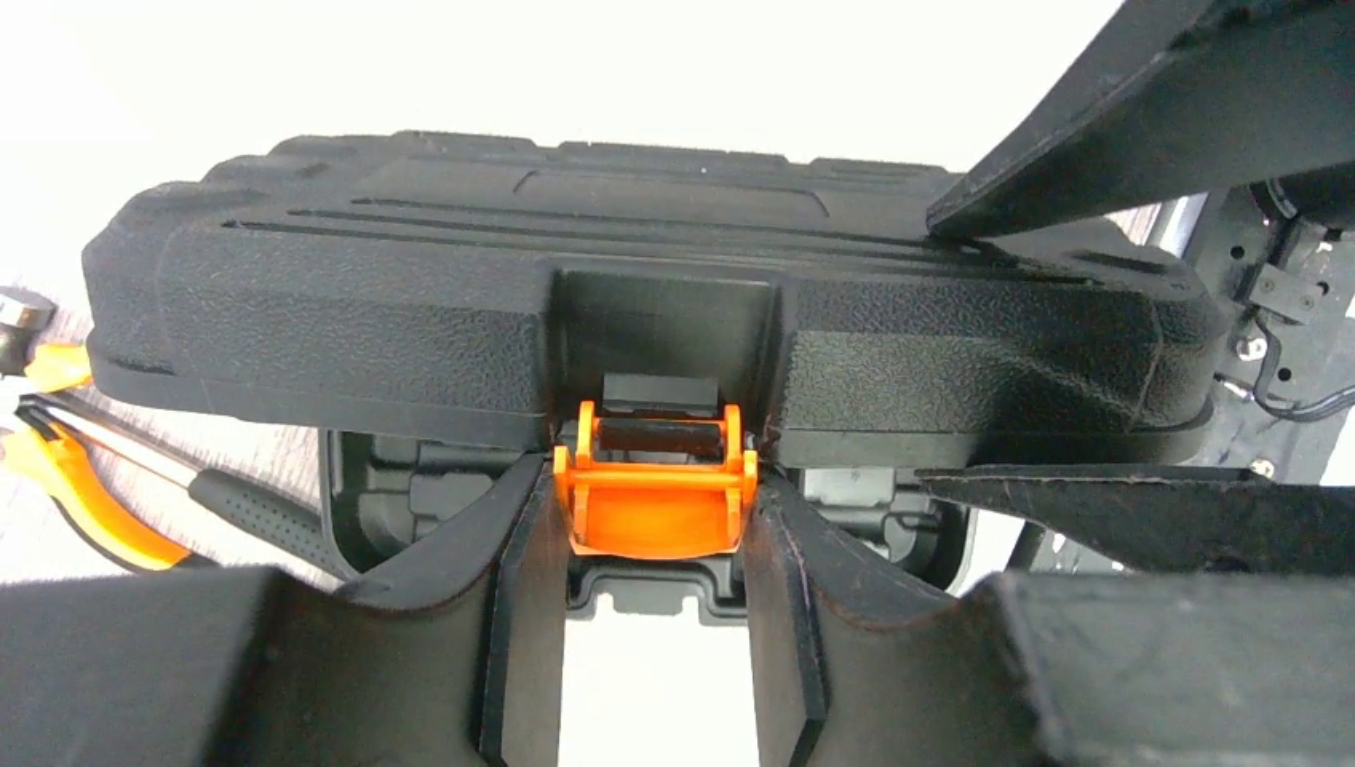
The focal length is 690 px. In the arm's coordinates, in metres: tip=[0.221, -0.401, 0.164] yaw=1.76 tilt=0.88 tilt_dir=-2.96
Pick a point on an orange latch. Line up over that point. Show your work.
Orange latch: at (646, 510)
Going straight down, the gripper lands at: (662, 470)
Gap right in the picture ≈ -0.003 m
Gap up in the picture ≈ -0.005 m
Picture right, in the arm's axes = (cos(yaw), sin(yaw)) = (cos(1.76), sin(1.76)) = (-0.188, 0.982)
Picture up, in the arm's axes = (-sin(yaw), cos(yaw)) = (-0.982, -0.188)
Move = gap right * picture right + gap up * picture up = -0.003 * (-0.188, 0.982) + (-0.005) * (-0.982, -0.188) = (0.005, -0.002) m
Goal = tip + move = (0.221, -0.401) + (0.005, -0.002) = (0.226, -0.403) m
Distance to move = sqrt(0.005^2 + (-0.002)^2) = 0.005 m
Lined up before moving (within 0.02 m)? 0.005 < 0.02, so yes
